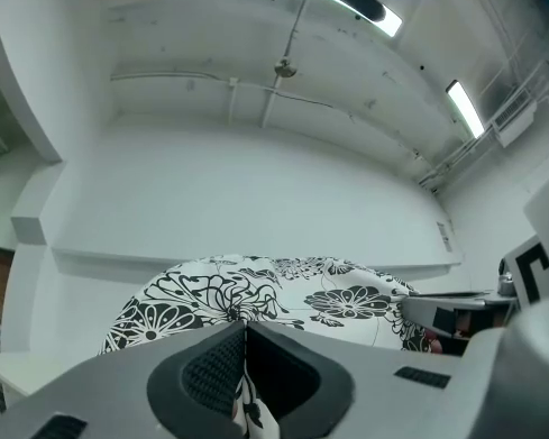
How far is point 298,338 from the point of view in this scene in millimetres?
74

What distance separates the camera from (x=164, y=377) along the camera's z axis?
1.44 inches

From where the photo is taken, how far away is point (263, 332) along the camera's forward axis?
0.077 m

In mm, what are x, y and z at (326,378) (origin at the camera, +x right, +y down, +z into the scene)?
(21, 56, 46)

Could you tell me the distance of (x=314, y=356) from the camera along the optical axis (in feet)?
0.196

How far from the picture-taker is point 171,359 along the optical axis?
0.155ft

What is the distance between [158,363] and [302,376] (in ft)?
0.200

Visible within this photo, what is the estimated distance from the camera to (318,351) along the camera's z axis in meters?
0.063

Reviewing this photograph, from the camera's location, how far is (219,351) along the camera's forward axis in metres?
0.064

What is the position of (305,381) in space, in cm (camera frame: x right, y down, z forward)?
(1.6, 6.6, 5.3)

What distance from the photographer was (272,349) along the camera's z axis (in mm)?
69
